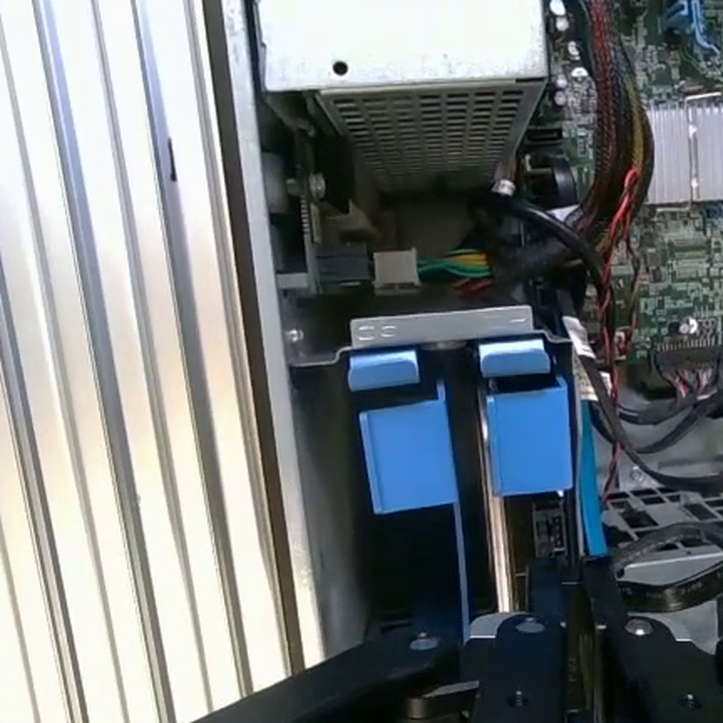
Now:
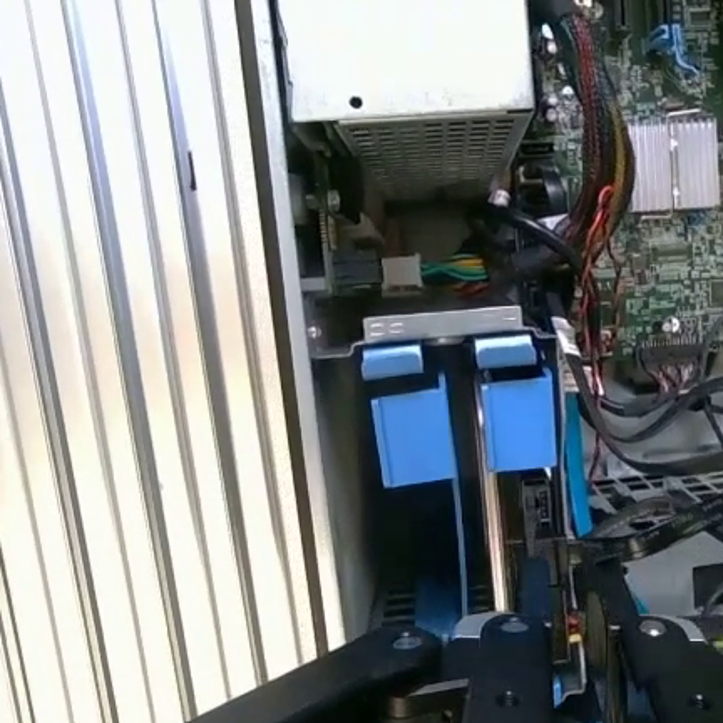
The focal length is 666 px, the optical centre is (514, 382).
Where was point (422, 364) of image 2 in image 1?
[418, 372]
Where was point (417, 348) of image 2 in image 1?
[412, 354]
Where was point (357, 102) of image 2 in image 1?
[341, 68]
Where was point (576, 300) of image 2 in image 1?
[588, 299]
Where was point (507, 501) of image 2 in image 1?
[516, 528]
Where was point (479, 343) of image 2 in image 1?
[484, 349]
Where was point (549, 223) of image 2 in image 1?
[559, 215]
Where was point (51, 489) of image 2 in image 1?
[20, 503]
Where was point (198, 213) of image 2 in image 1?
[178, 207]
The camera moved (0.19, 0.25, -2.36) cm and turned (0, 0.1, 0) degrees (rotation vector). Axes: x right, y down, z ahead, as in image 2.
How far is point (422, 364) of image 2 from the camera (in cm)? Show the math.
In image 1: (418, 372)
Lens distortion: small
With the camera's turn undone = (418, 372) rotated by (0, -0.1, 0) degrees = (417, 372)
Shift in y = 372 - 364 = 8 px, too small to triangulate
Depth: about 18.3 cm
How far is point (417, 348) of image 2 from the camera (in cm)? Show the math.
In image 1: (412, 354)
Lens distortion: small
With the camera's turn undone = (412, 354) rotated by (0, -0.1, 0) degrees = (411, 354)
Shift in x = 411 - 417 = -6 px, too small to triangulate
Depth: about 18.2 cm
